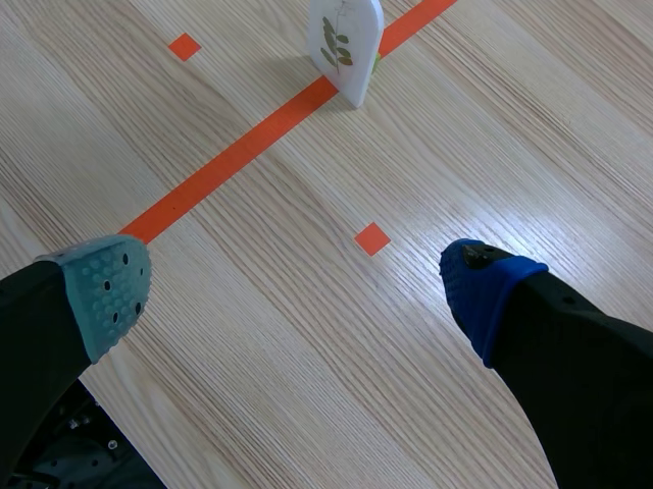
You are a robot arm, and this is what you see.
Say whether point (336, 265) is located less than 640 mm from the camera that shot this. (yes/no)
Yes.
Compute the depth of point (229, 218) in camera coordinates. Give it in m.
0.292 m.
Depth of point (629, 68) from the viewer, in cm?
35.8 cm.
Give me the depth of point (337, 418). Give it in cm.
26.5 cm.
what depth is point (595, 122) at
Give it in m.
0.341 m.
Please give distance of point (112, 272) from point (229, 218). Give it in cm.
19.9 cm.
